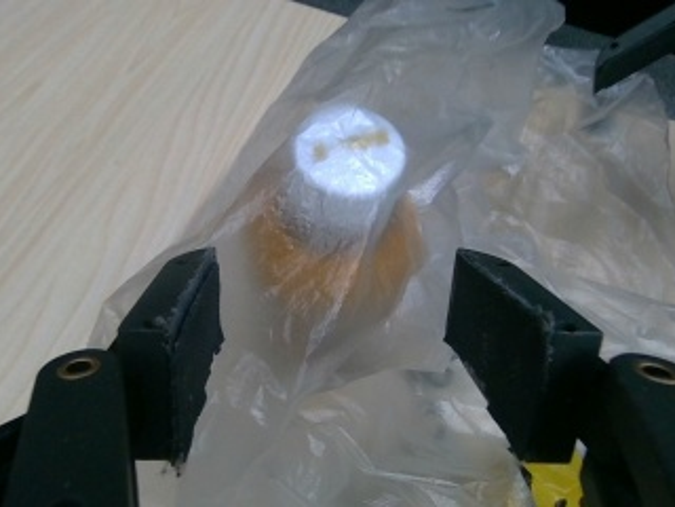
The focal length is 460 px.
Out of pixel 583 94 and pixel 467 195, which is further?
pixel 583 94

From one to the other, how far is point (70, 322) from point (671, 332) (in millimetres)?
316

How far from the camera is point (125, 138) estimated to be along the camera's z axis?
1.011ft

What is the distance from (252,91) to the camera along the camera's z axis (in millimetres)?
340

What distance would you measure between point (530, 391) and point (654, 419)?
1.8 centimetres

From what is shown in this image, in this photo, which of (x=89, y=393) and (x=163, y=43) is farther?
(x=163, y=43)

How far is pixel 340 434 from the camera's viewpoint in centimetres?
23.4

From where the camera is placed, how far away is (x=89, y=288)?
0.257 m

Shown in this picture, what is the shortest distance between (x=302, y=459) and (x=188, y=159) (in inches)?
8.02

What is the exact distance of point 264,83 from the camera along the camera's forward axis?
0.345 meters

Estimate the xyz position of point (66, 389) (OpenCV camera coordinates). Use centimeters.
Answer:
(-3.7, 1.9, 6.0)

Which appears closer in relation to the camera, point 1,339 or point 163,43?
point 1,339

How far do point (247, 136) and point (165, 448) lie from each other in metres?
0.276

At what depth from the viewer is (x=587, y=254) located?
11.94 inches

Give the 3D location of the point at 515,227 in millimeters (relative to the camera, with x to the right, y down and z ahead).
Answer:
(111, -17, 299)

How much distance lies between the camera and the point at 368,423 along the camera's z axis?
9.27 inches

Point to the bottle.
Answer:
(344, 199)

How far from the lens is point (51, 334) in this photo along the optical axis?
0.796 ft
